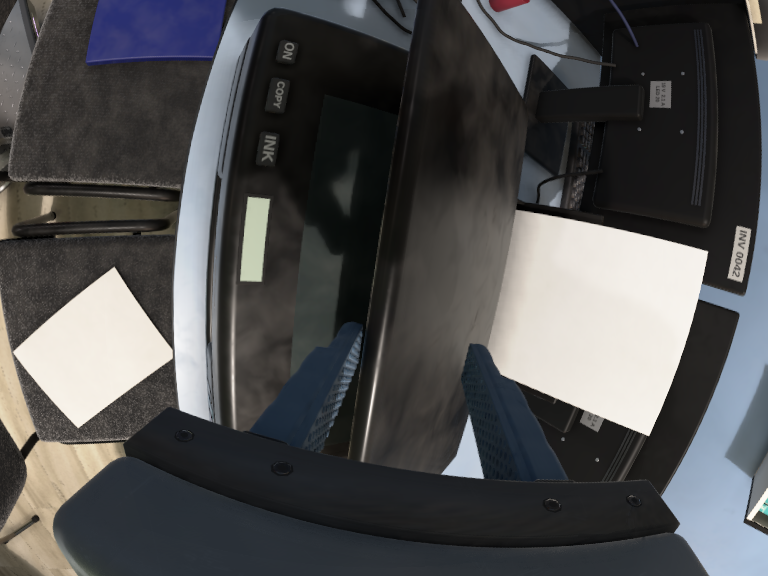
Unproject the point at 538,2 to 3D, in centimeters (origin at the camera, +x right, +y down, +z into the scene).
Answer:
(31.0, -57.3, 50.4)

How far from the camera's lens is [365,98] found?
0.837 ft

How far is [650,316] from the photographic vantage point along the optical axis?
29.6 cm

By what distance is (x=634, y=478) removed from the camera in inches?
15.39

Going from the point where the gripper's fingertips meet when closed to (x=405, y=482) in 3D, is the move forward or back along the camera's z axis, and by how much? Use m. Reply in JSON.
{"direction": "back", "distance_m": 0.137}

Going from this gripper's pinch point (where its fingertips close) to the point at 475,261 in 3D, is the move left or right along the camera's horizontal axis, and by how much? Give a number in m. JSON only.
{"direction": "right", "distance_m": 0.055}

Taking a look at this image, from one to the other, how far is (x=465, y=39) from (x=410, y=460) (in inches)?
12.11

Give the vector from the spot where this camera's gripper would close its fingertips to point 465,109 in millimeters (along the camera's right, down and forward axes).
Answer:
(33, -148, -8)

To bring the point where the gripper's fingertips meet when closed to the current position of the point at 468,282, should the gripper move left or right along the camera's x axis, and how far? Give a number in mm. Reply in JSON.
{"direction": "right", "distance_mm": 48}

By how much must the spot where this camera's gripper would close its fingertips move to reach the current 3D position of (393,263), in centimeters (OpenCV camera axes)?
(-1.2, -5.0, -2.9)

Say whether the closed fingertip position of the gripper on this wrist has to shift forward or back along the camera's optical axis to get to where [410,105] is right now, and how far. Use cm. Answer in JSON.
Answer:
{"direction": "back", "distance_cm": 4.5}

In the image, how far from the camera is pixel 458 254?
0.238m

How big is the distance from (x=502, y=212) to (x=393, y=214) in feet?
0.574

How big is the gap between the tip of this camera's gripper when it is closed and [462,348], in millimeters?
109

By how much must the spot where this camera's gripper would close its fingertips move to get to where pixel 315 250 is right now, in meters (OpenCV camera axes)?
(-0.069, -0.066, 0.064)

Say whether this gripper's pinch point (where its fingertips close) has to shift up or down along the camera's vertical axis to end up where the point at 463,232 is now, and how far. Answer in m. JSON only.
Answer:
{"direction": "up", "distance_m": 0.075}

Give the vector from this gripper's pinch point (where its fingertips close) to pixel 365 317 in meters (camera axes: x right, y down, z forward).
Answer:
(-0.033, -0.012, 0.105)

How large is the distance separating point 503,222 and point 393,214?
0.184m

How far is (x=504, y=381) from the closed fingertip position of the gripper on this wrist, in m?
0.065

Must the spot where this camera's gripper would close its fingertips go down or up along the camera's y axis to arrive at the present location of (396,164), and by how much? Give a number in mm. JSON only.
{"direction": "up", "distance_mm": 98}
